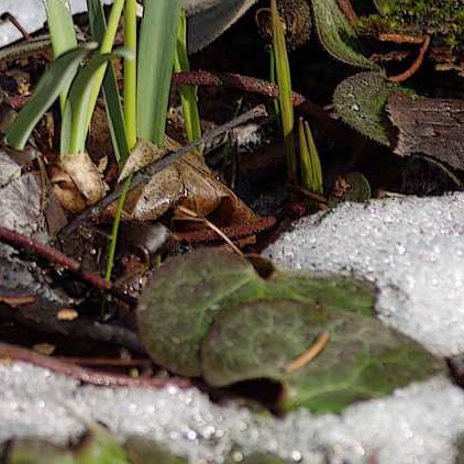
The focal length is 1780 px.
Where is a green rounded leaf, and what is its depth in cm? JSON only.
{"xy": [328, 371], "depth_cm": 46.2}
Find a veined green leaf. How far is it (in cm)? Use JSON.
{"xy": [158, 39], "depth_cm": 51.7}
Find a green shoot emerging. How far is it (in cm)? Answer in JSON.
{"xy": [283, 86], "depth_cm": 53.2}
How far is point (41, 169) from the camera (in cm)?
52.0
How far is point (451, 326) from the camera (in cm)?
48.2
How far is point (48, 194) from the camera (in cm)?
51.9
